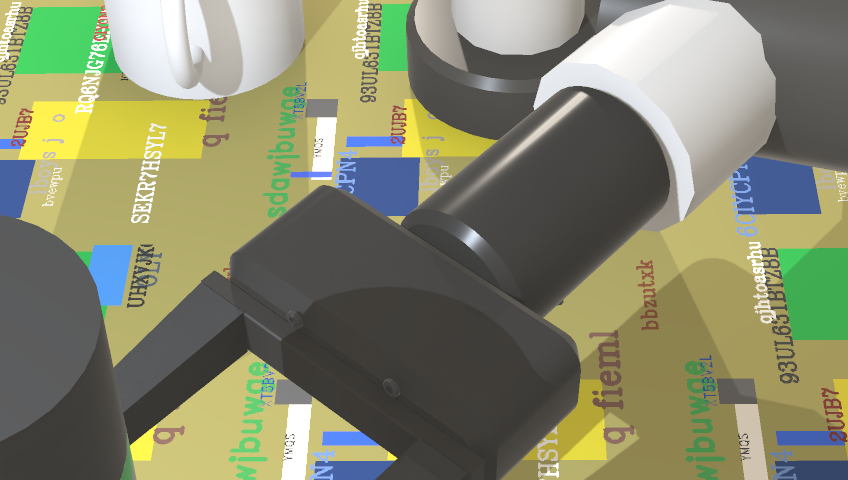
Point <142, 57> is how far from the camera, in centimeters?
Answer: 82.2 cm
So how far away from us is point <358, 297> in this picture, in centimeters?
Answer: 47.4 cm
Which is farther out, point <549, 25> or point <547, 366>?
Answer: Point <549, 25>
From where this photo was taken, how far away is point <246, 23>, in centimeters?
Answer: 80.8 cm
